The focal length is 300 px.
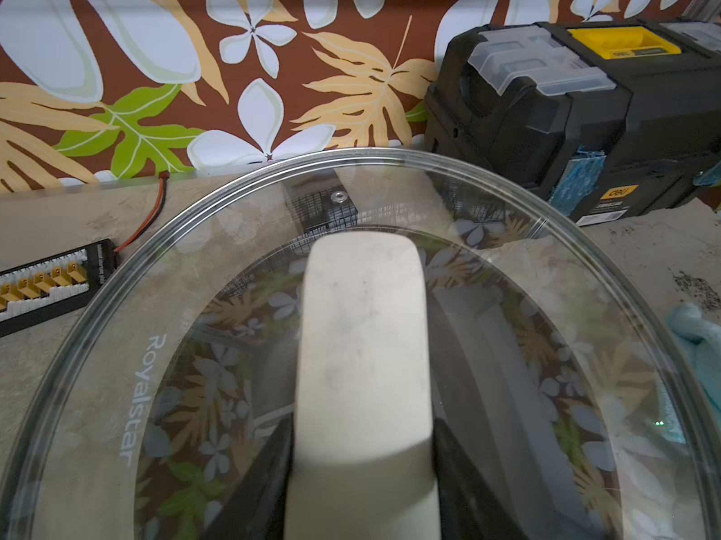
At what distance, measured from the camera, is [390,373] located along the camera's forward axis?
84mm

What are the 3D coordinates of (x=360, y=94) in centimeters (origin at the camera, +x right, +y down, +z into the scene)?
(0.1, -25.4, 46.3)

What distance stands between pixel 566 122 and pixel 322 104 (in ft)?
1.082

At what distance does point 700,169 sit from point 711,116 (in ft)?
0.319

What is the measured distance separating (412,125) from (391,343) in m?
0.517

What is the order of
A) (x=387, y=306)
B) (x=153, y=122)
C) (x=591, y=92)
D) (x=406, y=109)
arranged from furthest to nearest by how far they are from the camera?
(x=406, y=109), (x=153, y=122), (x=591, y=92), (x=387, y=306)

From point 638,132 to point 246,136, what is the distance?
48.7 centimetres

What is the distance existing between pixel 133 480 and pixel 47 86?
459 millimetres

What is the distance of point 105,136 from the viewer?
417 mm

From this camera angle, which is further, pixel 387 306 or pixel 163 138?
pixel 163 138

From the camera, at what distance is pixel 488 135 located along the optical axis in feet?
1.027

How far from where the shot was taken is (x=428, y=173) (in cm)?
17.8

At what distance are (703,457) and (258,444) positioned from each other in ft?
0.566

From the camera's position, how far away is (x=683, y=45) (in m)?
0.353

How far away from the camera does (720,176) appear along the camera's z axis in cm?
39.0

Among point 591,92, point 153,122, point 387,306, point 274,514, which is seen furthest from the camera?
point 153,122

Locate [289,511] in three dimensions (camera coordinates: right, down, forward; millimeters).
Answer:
(-17, 55, 75)

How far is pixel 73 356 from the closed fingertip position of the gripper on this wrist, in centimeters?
13.0

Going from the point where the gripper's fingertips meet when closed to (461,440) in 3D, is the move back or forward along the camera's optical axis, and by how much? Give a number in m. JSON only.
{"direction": "forward", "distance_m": 0.045}

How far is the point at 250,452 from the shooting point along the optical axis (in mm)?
138

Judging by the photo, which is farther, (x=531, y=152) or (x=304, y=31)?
(x=304, y=31)

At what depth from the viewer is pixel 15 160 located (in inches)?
16.20

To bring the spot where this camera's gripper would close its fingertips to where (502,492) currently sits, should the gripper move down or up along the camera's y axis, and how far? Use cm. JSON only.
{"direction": "down", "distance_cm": 4.0}

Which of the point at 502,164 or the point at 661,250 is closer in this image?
the point at 502,164

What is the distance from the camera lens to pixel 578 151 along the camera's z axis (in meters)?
0.290

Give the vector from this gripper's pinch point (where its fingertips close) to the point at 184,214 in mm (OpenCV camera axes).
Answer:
(-98, -77, 70)

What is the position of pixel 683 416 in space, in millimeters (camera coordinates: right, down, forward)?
(121, 51, 111)
